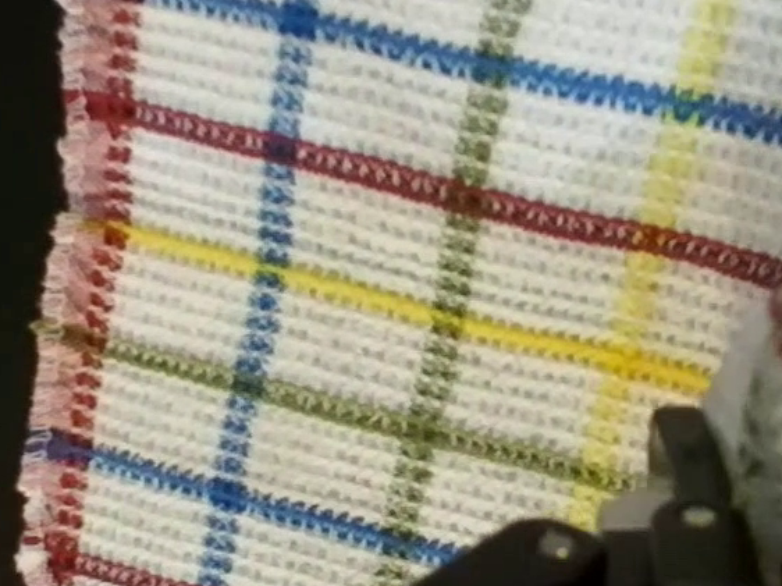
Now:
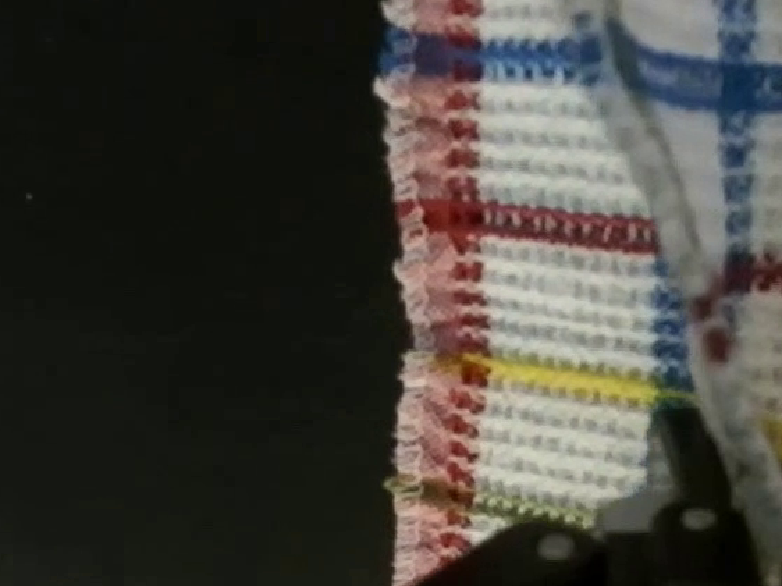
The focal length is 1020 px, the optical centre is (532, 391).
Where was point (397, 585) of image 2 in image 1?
[33, 416]
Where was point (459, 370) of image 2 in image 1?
[103, 233]
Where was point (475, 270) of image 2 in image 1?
[124, 154]
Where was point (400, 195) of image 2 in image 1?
[67, 84]
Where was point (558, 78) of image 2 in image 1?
[202, 13]
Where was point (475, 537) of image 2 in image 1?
[107, 381]
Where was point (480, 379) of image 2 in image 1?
[120, 242]
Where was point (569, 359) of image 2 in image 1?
[193, 234]
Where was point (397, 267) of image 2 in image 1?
[60, 144]
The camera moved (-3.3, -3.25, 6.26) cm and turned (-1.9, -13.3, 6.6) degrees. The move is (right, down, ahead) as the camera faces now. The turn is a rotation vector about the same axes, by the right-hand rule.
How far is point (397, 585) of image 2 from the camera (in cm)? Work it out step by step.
Match in image 1: (33, 416)
Lens distortion: small
Without the rotation = (33, 416) rotated by (1.9, 13.3, -6.6) degrees = (304, 421)
Disparity in y = 421 - 585 = -164 px
Pixels from centre = 421 - 391 = 30 px
Depth = (focal length * move down - pixels from centre * move ahead) / disparity = (1020 * (-3.25) - 30 * 6.26) / (-164) = (-3315 - 187.8) / (-164) = -3502.8 / (-164) = 21.4 cm
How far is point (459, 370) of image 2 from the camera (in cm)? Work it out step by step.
Match in image 1: (103, 233)
Lens distortion: small
Without the rotation = (103, 233) rotated by (1.9, 13.3, -6.6) degrees = (343, 244)
Disparity in y = 244 - 370 = -126 px
Pixels from centre = 244 - 391 = -147 px
Depth = (focal length * move down - pixels from centre * move ahead) / disparity = (1020 * (-3.25) - (-147) * 6.26) / (-126) = (-3315 - (-920.22)) / (-126) = -2394.78 / (-126) = 19.0 cm
